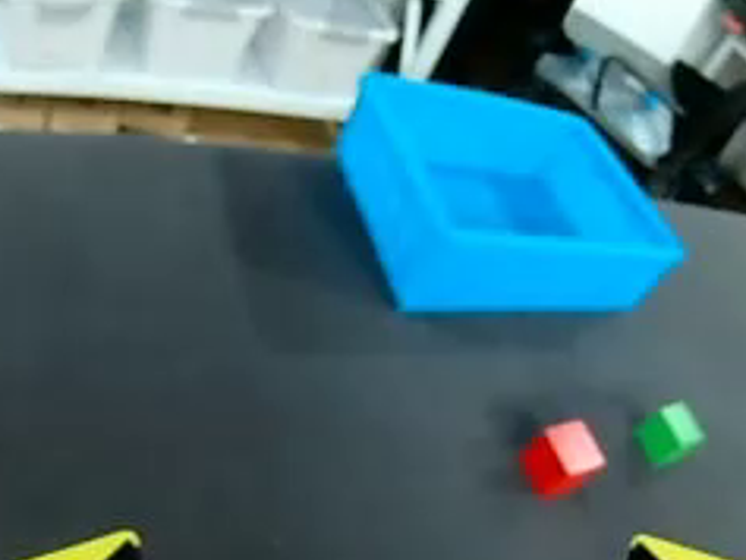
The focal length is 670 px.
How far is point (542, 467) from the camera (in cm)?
35.5
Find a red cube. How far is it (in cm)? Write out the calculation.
Location: (561, 457)
Opposite edges: (528, 481), (593, 437)
Apparent size = √((593 − 528)² + (481 − 437)²) = 78 px
Physical size ≈ 4.4 cm
Depth = focal length × physical size ÷ apparent size = 670 × 4.4 ÷ 78 = 37.8 cm
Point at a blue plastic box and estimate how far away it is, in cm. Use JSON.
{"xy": [498, 206], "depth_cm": 54.0}
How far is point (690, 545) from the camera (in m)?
0.376
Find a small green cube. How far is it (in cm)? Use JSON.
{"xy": [665, 435], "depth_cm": 40.3}
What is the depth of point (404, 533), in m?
0.306
